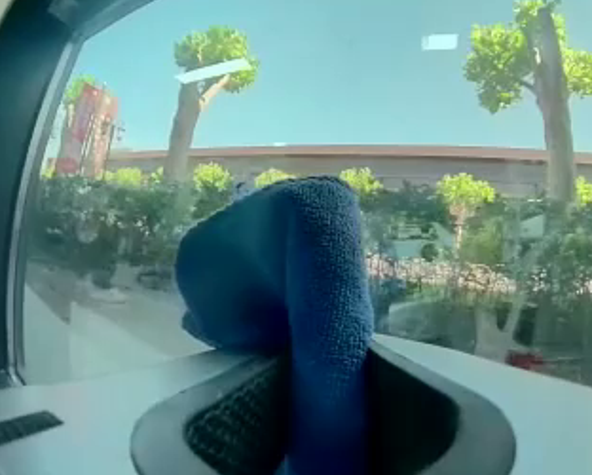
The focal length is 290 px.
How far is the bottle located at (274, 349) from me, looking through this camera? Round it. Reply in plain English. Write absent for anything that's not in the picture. absent
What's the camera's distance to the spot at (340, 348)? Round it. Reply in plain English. The spot at (340, 348) sits about 0.09m away.
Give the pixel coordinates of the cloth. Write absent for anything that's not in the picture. (302, 287)
